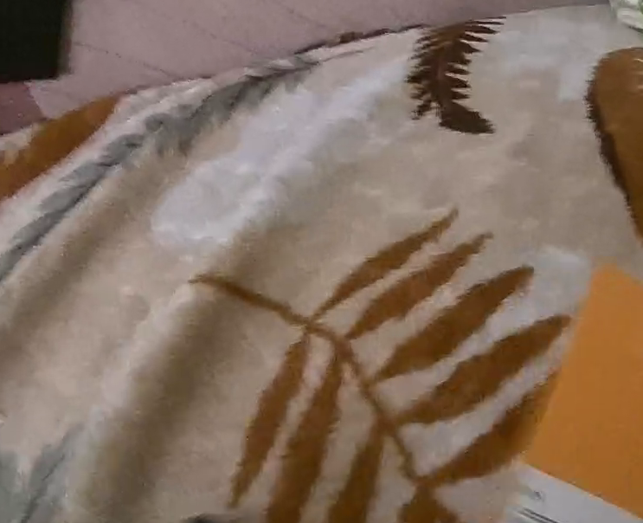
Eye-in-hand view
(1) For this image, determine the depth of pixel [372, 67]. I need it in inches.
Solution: 9.9 inches from the camera.
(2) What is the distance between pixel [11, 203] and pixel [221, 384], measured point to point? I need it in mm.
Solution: I'd say 170 millimetres.
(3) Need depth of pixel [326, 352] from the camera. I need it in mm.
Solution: It's roughly 138 millimetres from the lens.
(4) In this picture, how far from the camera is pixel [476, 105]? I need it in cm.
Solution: The camera is 21.2 centimetres from pixel [476, 105].
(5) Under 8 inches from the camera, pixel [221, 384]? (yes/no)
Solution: yes
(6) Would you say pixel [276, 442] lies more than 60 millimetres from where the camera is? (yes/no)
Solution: yes
